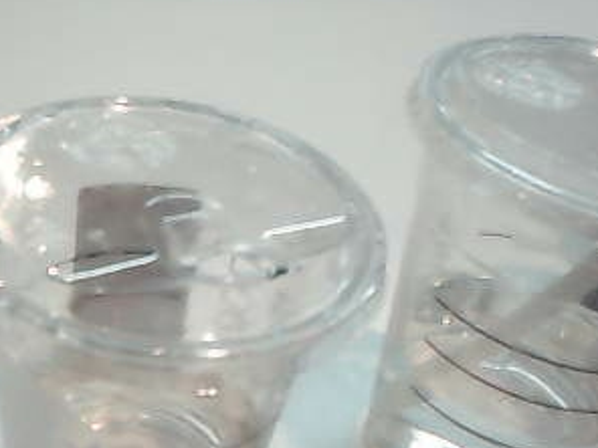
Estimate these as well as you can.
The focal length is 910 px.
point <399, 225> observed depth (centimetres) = 40.9
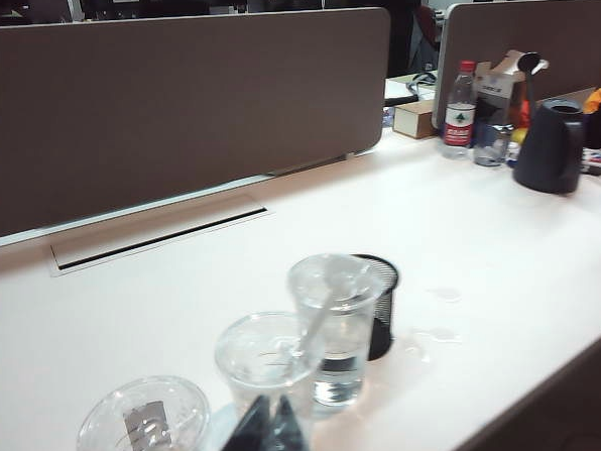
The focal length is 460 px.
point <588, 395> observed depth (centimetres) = 139.9
